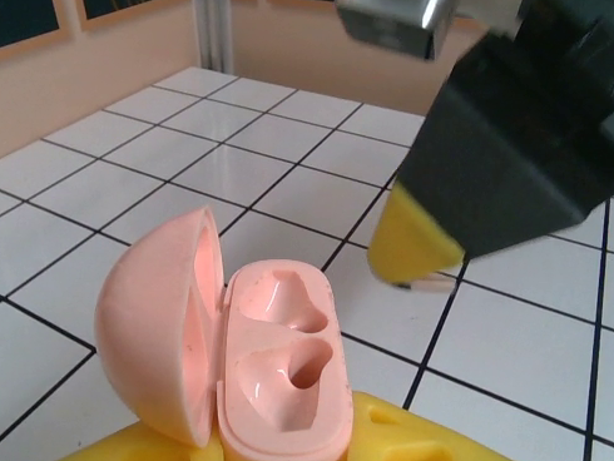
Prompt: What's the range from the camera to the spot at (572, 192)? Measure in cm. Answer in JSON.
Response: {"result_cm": 15.2}

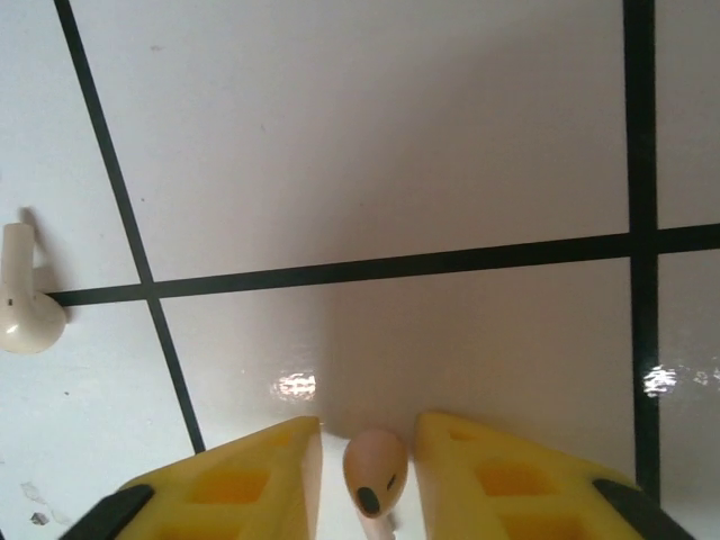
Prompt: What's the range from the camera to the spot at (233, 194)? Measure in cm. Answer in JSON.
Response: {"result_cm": 8.8}

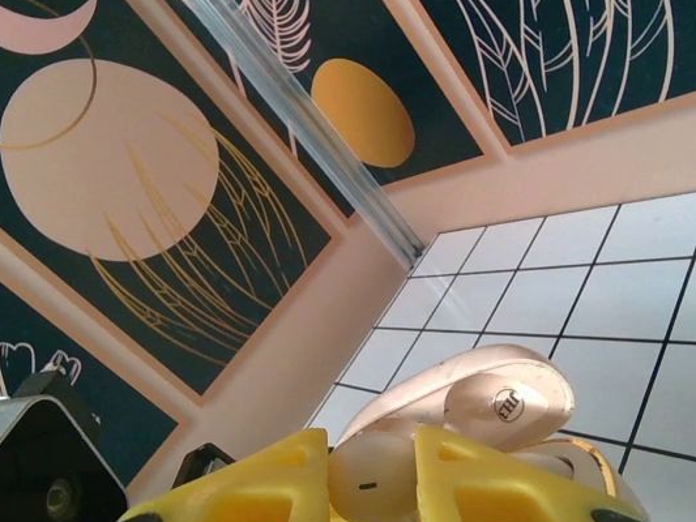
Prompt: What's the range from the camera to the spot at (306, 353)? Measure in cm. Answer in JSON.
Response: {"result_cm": 77.5}

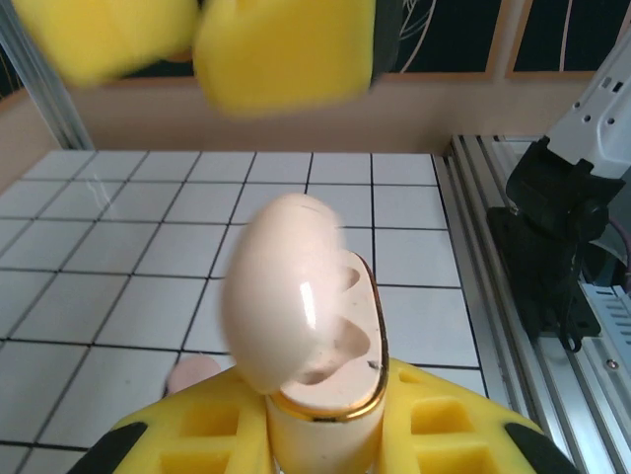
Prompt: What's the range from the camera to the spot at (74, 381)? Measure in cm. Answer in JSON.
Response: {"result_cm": 38.2}

